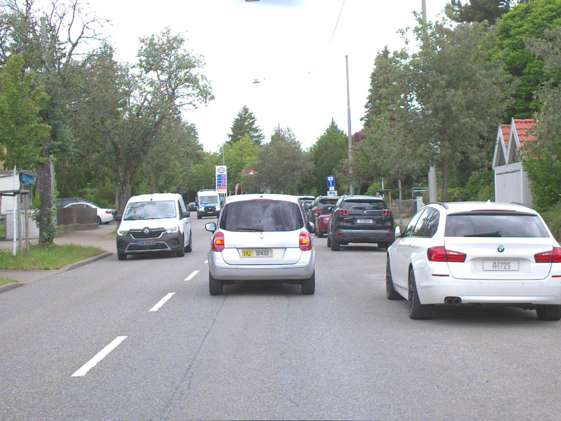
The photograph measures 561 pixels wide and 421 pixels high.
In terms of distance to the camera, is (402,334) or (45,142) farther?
(45,142)

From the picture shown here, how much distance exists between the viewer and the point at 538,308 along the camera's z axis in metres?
14.1

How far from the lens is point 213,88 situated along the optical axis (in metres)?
53.0

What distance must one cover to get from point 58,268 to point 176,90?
2822 centimetres

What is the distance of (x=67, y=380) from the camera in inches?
411

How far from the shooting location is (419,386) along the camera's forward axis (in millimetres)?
9816

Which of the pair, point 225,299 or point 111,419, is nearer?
point 111,419

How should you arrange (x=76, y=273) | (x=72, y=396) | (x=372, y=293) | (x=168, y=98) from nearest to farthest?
(x=72, y=396)
(x=372, y=293)
(x=76, y=273)
(x=168, y=98)

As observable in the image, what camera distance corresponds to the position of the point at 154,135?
170 feet

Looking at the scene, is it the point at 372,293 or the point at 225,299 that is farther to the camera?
the point at 372,293

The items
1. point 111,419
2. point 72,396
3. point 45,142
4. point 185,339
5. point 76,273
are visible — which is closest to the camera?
point 111,419

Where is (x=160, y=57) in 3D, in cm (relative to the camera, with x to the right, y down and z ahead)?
(-538, -680, 5356)

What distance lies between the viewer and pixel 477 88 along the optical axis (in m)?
33.7

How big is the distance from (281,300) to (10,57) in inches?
738

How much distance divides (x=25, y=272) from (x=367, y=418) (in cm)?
2007

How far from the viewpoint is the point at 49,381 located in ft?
34.3

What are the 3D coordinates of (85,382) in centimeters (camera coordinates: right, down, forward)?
(-166, 146, 1023)

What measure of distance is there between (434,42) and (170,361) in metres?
23.6

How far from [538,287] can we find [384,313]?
275 centimetres

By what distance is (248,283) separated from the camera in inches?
698

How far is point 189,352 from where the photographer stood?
1194 centimetres

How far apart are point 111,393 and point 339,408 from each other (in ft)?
6.51

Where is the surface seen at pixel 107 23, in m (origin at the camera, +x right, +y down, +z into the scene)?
(-5.02, -5.39, 34.83)
